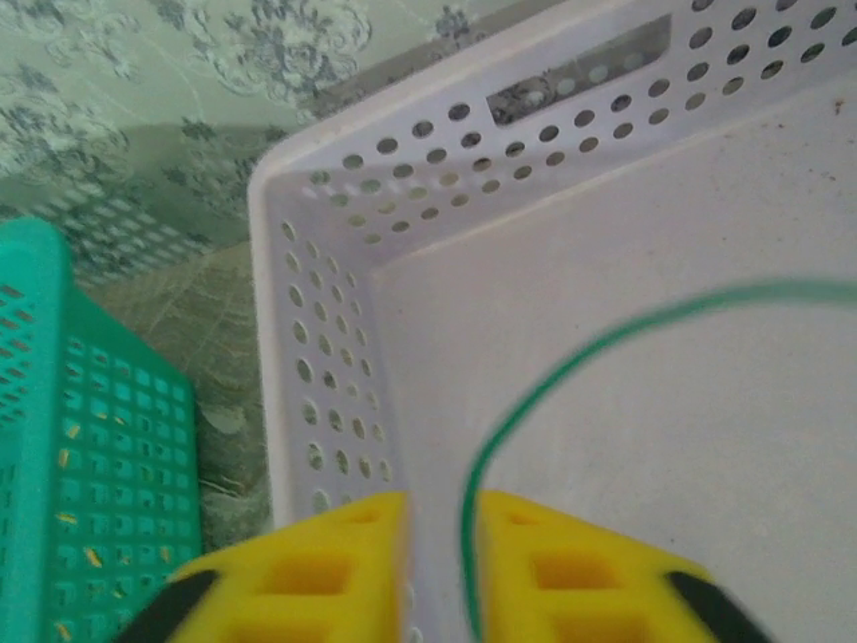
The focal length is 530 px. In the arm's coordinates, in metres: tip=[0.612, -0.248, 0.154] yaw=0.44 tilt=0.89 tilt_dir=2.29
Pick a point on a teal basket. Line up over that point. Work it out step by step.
Teal basket: at (99, 494)
Going straight down, the gripper lands at: (542, 532)
Offset right in the image ≈ -0.140 m
Offset up in the image ≈ 0.010 m
Image right, in the arm's axes = (cos(yaw), sin(yaw)) = (cos(0.44), sin(0.44)) = (0.905, 0.426)
Image up, in the arm's axes = (-sin(yaw), cos(yaw)) = (-0.426, 0.905)
Move = offset right × image right + offset up × image up = -0.140 × (0.905, 0.426) + 0.010 × (-0.426, 0.905) = (-0.131, -0.051) m
Goal = tip + move = (0.612, -0.248) + (-0.131, -0.051) = (0.481, -0.299) m
Length of the move = √((-0.131)² + (-0.051)²) = 0.141 m
Lined up already (within 0.02 m)? 0.141 ≥ 0.02, so no
